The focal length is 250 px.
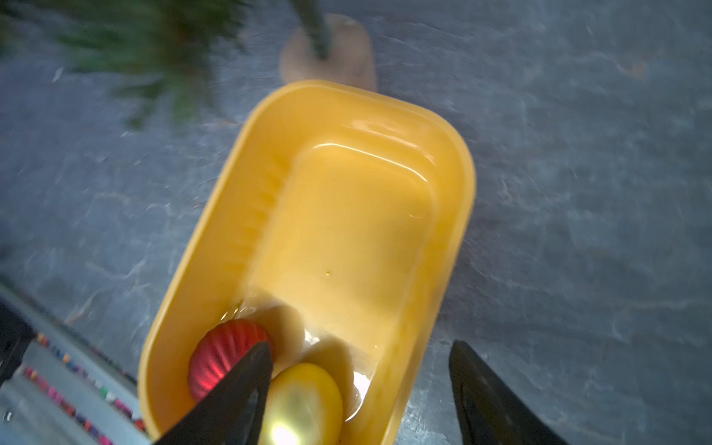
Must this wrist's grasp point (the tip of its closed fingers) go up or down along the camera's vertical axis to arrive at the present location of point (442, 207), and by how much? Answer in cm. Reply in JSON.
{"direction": "up", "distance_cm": 5.7}

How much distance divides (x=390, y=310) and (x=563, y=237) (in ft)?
0.47

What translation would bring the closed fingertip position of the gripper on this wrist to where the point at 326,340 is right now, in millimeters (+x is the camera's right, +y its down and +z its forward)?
(-27, 45, 111)

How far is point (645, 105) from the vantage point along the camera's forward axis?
20.0cm

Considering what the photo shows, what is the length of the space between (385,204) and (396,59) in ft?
0.46

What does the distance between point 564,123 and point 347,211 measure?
0.20 metres

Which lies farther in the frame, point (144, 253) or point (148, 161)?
point (148, 161)

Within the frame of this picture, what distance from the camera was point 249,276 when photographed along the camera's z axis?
226 mm

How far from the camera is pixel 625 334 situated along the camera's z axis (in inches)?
6.89

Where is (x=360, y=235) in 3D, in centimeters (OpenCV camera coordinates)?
(0.2, 1.6, 21.7)

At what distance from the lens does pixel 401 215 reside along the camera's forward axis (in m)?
0.21

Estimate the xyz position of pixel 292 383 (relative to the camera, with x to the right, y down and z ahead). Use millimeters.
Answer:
(-44, 105, 167)

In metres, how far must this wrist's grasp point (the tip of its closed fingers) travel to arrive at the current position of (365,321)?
0.11

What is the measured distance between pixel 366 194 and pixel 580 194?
0.558ft

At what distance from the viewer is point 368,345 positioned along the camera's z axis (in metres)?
0.20

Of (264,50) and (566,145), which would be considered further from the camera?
(264,50)

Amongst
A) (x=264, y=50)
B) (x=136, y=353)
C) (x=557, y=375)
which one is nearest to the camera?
(x=557, y=375)

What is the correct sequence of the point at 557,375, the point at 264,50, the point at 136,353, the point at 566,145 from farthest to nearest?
the point at 264,50
the point at 136,353
the point at 566,145
the point at 557,375

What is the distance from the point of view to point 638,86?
204mm

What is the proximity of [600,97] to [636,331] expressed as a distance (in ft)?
0.56

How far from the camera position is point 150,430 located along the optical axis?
0.16 m

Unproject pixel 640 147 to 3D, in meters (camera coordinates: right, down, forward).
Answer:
(0.222, -0.050, 0.195)

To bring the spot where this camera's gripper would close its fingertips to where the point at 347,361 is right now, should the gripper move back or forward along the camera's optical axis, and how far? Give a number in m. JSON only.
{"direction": "forward", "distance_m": 0.105}

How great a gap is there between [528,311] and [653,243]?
3.96 inches

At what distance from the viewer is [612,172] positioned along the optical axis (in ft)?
0.64

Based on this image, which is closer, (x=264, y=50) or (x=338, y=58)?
(x=338, y=58)

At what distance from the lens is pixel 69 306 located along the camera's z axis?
26.1 centimetres
